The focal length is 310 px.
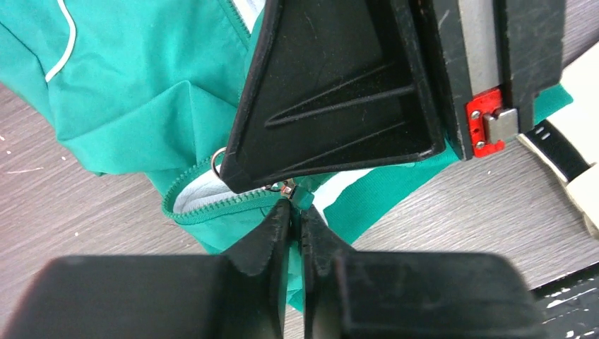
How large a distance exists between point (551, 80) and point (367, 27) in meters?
0.04

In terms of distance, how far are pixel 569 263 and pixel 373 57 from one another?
0.951 ft

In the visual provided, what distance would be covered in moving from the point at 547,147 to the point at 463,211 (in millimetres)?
79

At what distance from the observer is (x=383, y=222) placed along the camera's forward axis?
0.27 meters

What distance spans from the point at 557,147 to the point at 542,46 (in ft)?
0.76

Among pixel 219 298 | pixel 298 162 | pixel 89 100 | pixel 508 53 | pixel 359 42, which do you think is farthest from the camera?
pixel 89 100

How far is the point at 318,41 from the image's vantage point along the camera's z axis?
82mm

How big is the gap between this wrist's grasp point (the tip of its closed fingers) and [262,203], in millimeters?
18

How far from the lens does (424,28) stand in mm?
65

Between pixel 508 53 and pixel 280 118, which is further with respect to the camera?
pixel 280 118

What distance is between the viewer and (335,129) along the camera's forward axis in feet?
0.33

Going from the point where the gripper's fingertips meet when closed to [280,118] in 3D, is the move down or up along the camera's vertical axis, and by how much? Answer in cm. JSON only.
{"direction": "up", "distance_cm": 3.5}

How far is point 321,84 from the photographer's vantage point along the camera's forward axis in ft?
0.30

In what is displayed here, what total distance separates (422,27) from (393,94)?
20 mm

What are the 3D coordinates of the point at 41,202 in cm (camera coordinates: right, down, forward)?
(-24.6, 2.9, 28.8)

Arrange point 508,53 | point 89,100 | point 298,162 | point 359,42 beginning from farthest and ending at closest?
point 89,100 → point 298,162 → point 359,42 → point 508,53

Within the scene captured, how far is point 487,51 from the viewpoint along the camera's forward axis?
0.06 metres

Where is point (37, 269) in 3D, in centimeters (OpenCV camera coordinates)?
(-25.3, 9.5, 29.2)

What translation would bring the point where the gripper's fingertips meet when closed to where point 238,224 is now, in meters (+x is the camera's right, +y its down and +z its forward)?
(-0.032, 0.012, 0.021)

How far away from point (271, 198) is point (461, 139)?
0.316 ft

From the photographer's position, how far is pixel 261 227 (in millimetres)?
105

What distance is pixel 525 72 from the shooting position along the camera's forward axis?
6.4 centimetres

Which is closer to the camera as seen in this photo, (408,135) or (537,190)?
(408,135)

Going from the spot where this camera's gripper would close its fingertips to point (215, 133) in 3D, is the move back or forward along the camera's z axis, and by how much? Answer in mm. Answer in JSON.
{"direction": "forward", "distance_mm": 62}

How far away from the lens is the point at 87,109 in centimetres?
23.4

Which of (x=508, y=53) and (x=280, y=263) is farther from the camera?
(x=280, y=263)

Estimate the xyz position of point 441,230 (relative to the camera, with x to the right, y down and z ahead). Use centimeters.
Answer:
(12.3, 5.1, 26.2)
